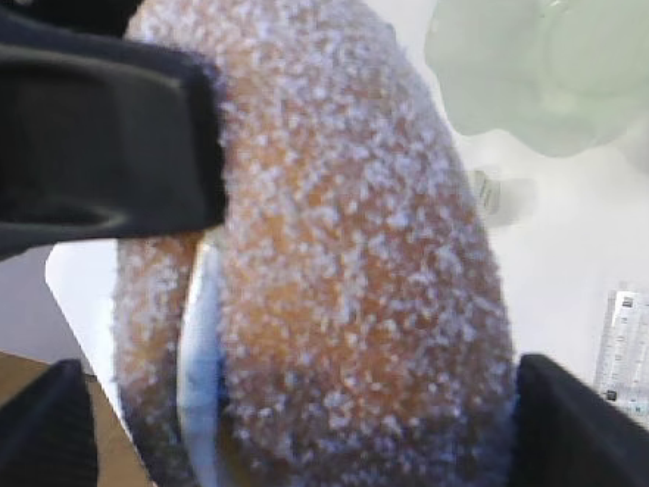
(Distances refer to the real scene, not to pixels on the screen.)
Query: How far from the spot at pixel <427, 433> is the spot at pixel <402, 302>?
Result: 1.5 centimetres
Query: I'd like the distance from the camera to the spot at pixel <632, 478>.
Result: 8.2 centimetres
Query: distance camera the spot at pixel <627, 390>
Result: 39.2 centimetres
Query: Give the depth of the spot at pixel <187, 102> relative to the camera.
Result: 8.2 centimetres
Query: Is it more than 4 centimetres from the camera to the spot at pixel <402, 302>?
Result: Yes
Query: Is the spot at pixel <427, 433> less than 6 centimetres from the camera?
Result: No
